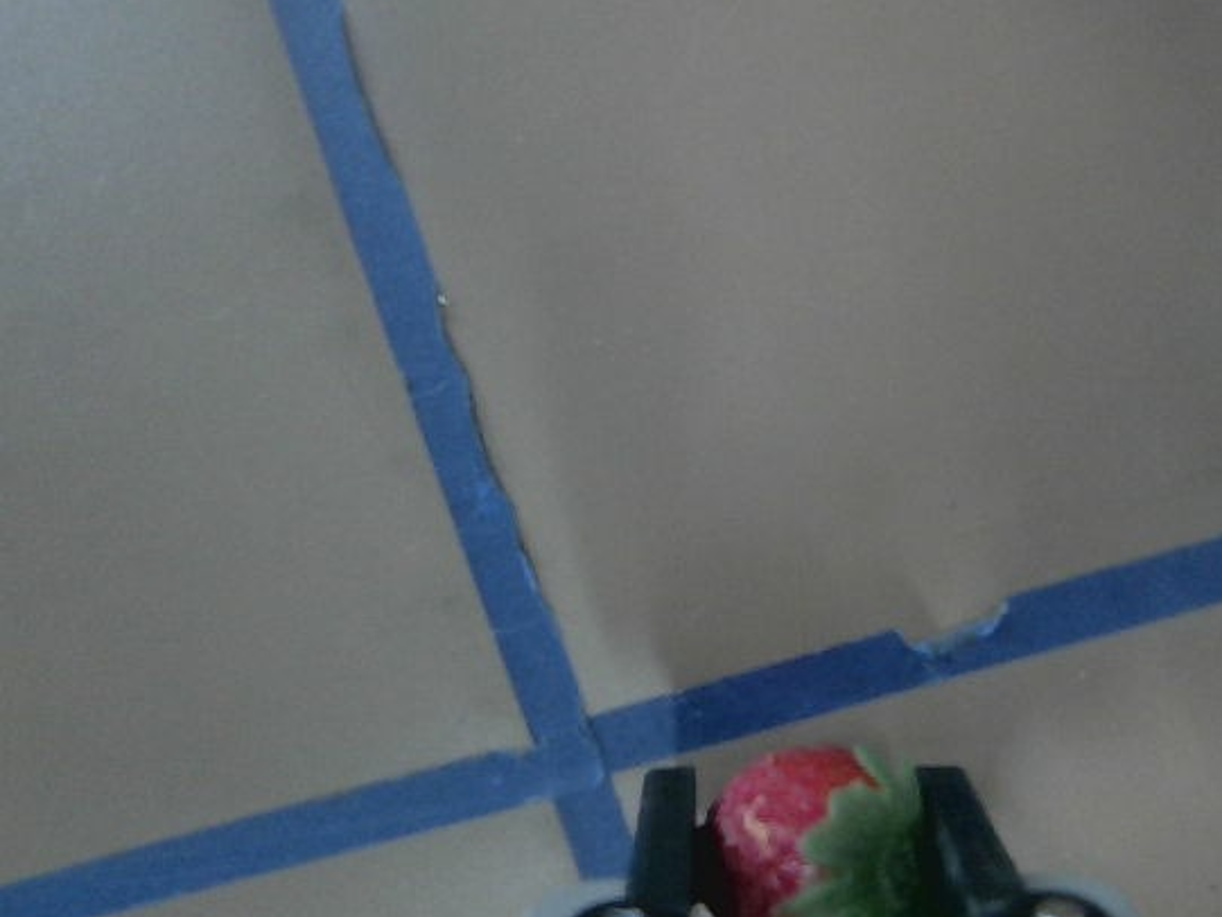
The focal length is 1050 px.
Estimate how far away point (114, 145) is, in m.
0.155
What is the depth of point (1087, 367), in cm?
15.0
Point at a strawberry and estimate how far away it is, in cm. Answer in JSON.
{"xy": [821, 904], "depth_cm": 13.7}
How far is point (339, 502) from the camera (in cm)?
16.1
